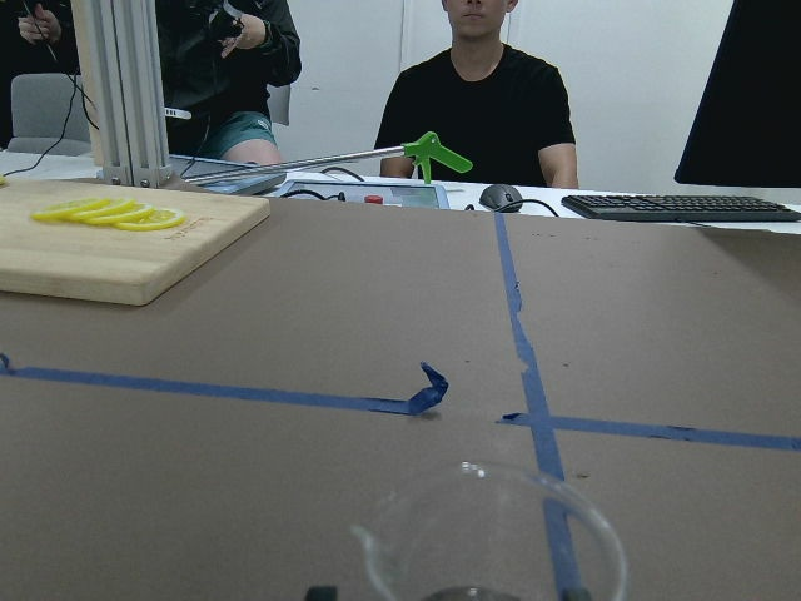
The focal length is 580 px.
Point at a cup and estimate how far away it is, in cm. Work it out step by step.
Position in the image: (482, 531)
Opposite edges: (353, 530), (612, 530)
Apparent span = 612 - 353 = 259 px
Real span ~ 9.4 cm
Depth = focal length * real span / apparent span = 580 * 9.4 / 259 = 21.1 cm
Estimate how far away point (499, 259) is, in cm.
49.0
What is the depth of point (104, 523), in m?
0.202
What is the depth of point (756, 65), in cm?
61.5
